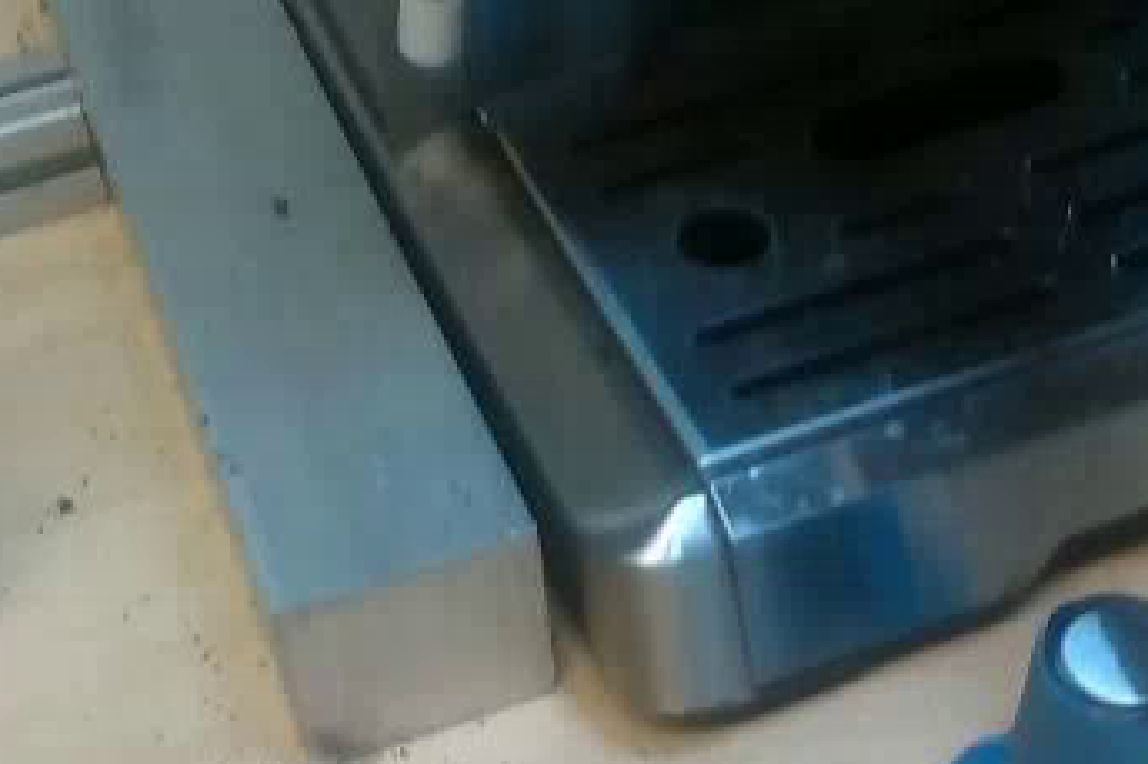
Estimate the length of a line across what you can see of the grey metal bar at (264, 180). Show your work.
True size ≈ 4.8 cm
Edge pixels: (131, 226), (349, 151)
Size in the image = sqrt((349 - 131)^2 + (226 - 151)^2) = 231 px
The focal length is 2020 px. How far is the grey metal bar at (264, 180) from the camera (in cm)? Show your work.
Depth = focal length * true size / size in the image = 2020 * 4.8 / 231 = 42.0 cm
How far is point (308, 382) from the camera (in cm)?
38.4
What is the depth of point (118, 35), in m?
0.46
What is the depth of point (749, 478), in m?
0.35
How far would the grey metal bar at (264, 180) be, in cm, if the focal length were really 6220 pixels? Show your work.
Depth = focal length * true size / size in the image = 6220 * 4.8 / 231 = 129.2 cm
